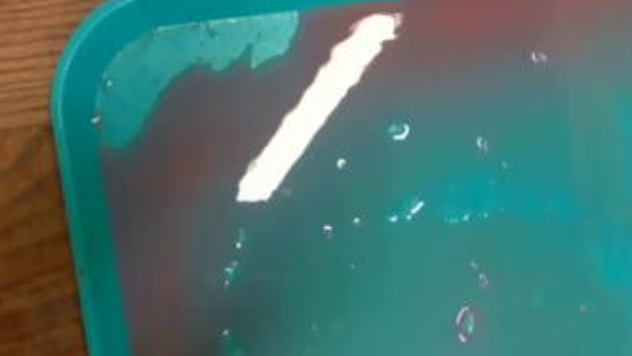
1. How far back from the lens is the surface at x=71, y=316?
The surface at x=71, y=316 sits about 0.25 m away.
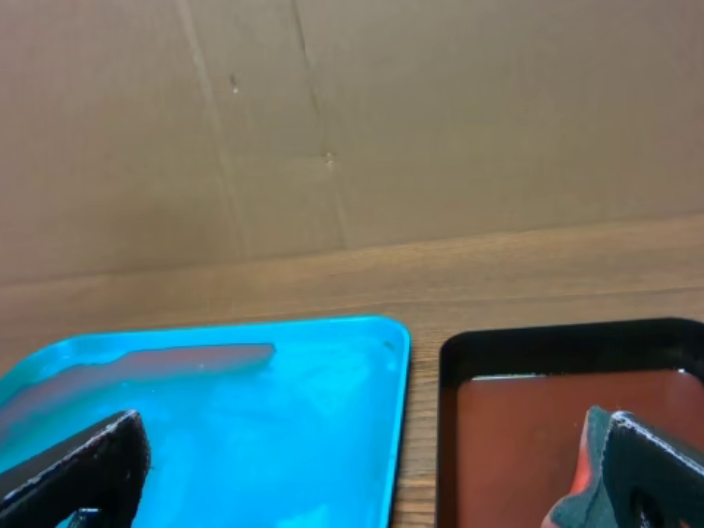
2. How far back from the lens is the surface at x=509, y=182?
The surface at x=509, y=182 sits about 0.58 m away.
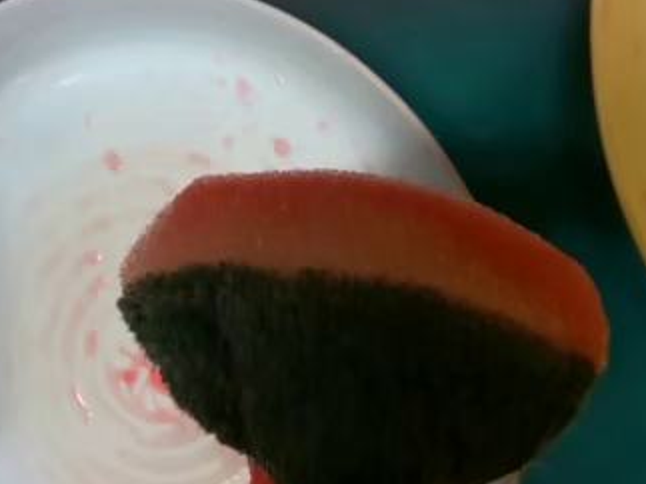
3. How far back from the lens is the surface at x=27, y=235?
The surface at x=27, y=235 sits about 0.18 m away.
